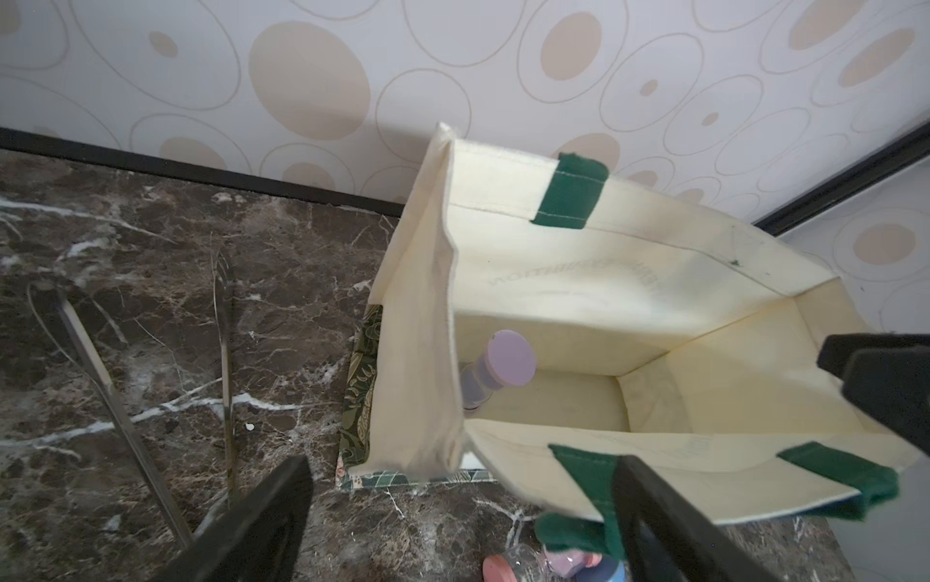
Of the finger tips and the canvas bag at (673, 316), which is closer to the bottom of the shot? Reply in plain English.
The finger tips are nearer the bottom of the shot than the canvas bag at (673, 316).
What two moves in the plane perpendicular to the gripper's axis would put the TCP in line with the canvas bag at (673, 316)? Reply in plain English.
The in-plane displacement from the gripper axis to the canvas bag at (673, 316) amounts to 19.9 cm to the right and 7.0 cm down.
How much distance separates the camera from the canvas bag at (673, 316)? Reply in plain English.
In this image, the depth of the canvas bag at (673, 316) is roughly 30.5 cm.
